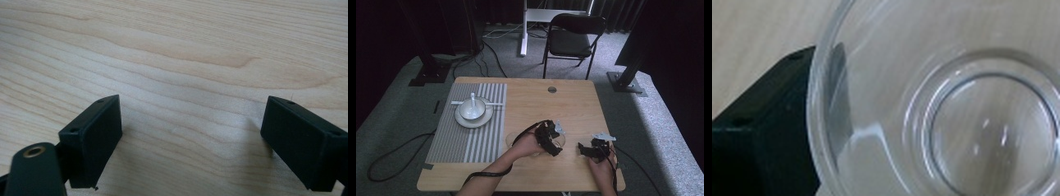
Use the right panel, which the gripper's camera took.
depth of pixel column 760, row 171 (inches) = 2.8
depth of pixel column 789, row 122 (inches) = 3.1
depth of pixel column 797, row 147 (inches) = 3.2
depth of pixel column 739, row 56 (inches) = 8.7
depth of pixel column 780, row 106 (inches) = 3.0
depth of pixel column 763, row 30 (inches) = 8.7
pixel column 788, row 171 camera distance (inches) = 3.1
